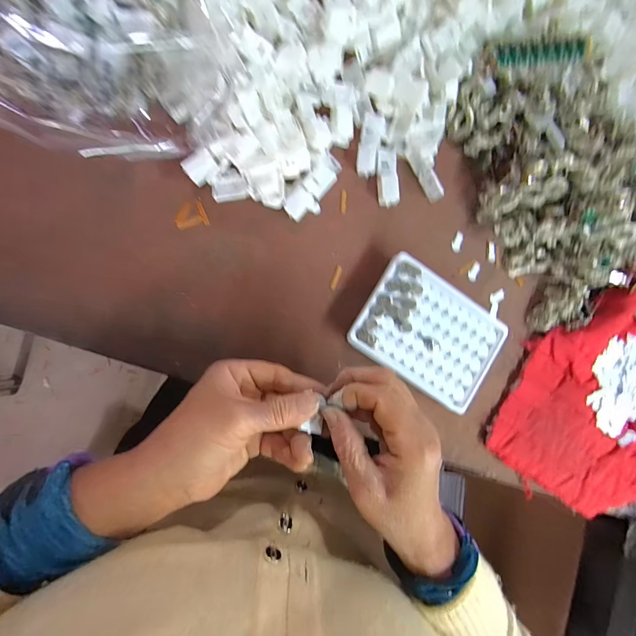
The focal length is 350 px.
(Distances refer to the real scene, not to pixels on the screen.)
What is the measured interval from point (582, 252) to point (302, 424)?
337 mm

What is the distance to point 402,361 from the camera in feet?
1.05

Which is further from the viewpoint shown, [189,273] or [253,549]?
[189,273]

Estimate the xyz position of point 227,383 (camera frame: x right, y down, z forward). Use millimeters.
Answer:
(-65, 46, 248)

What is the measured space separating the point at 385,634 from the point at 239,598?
0.288 feet

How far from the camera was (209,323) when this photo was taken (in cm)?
30.5

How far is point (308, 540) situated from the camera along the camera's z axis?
281 mm

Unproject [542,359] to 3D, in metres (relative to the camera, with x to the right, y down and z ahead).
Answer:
(0.232, 0.043, 0.360)

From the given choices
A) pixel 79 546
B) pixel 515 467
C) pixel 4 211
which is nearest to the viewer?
pixel 79 546

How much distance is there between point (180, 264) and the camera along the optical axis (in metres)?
0.31

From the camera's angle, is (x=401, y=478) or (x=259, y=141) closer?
(x=401, y=478)

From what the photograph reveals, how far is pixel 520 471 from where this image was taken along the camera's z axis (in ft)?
1.16

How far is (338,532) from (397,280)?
0.24m

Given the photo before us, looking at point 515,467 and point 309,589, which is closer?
point 309,589

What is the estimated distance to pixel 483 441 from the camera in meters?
0.35

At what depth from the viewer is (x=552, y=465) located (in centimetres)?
35.8

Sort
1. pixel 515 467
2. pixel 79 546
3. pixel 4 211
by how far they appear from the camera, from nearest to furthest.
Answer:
pixel 79 546 < pixel 4 211 < pixel 515 467

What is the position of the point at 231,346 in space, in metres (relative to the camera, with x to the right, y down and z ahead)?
(-0.077, 0.026, 0.311)

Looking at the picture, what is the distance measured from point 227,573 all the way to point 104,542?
0.269ft

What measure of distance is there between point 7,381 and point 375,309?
101.3 cm

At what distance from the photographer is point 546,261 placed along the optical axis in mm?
370

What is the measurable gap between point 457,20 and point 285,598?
1.640ft

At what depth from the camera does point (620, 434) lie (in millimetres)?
373
